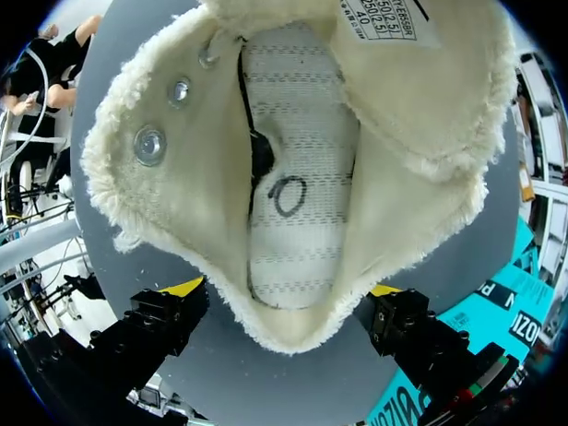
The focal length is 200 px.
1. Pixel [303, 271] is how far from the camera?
12.9 centimeters, roughly.
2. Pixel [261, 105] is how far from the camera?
11.4 centimeters, roughly.
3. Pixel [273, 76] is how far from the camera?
11.3 centimeters, roughly.
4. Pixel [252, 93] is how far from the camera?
11.3 centimeters, roughly.
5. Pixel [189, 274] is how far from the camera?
13.8 centimeters, roughly.
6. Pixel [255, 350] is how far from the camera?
15.7 centimeters, roughly.
